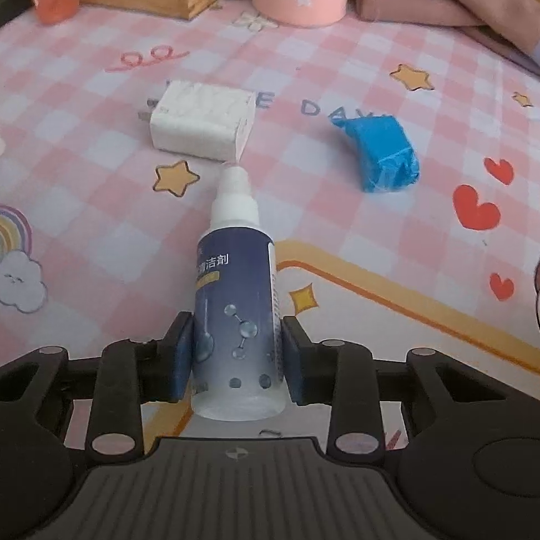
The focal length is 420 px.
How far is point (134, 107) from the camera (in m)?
0.259
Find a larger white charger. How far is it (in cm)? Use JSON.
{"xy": [201, 121], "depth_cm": 21.3}
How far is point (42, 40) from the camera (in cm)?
32.0
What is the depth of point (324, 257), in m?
0.197
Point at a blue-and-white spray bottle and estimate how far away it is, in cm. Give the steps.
Location: (237, 282)
Edges: (195, 297), (276, 289)
Apparent size = sqrt((276 - 195)^2 + (297 - 289)^2) = 81 px
Physical size: about 2.6 cm
Distance = focal length * physical size / apparent size = 420 * 2.6 / 81 = 13.5 cm
